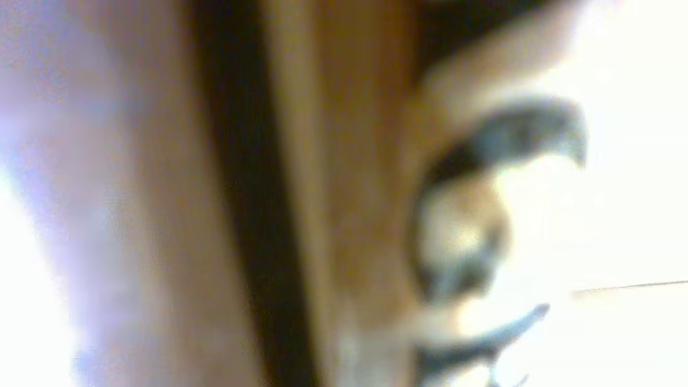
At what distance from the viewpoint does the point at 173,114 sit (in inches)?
2.74

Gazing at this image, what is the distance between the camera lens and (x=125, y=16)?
58 mm
